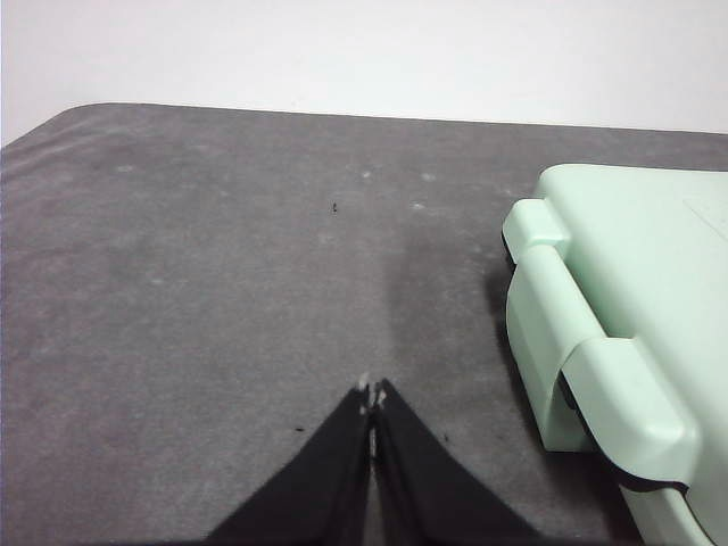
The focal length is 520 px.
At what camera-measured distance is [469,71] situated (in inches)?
26.02

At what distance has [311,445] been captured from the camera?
90 mm

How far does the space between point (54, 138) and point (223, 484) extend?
49.7cm

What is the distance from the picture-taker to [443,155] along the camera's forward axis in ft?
1.892

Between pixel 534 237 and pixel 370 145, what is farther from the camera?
pixel 370 145

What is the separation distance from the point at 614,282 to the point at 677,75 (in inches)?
23.11

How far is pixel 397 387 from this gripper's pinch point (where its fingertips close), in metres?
0.162

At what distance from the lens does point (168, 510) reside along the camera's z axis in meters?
0.217

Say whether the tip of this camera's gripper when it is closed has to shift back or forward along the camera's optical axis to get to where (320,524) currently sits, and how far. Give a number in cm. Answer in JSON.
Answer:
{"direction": "back", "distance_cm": 5.4}

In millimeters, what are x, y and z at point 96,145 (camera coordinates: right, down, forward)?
(-293, -137, 551)

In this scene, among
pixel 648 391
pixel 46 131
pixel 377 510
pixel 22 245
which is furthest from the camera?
pixel 46 131

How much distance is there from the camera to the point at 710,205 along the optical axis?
28.8 centimetres

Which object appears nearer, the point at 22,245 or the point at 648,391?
the point at 648,391

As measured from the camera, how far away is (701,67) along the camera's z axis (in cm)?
66.4

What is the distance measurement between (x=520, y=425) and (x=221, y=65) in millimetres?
579

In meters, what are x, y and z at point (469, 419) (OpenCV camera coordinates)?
(0.050, 0.075, 0.266)

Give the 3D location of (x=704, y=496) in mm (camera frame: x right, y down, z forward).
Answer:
(103, 69, 160)

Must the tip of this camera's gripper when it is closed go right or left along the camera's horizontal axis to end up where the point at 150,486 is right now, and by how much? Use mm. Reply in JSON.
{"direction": "left", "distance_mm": 98}

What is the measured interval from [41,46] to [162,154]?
0.261 meters

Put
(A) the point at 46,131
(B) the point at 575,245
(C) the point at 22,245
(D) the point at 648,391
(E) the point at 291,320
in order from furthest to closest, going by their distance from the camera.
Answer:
(A) the point at 46,131 → (C) the point at 22,245 → (E) the point at 291,320 → (B) the point at 575,245 → (D) the point at 648,391

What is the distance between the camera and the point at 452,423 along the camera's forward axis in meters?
0.262

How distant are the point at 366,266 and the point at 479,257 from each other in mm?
89

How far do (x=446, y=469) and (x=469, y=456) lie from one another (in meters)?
0.178

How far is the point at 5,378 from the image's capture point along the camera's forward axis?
0.893 feet

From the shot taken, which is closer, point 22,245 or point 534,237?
point 534,237

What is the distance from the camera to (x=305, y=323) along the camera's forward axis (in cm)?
32.2

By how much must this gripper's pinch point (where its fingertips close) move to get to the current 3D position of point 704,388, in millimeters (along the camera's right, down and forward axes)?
(108, 8, 48)
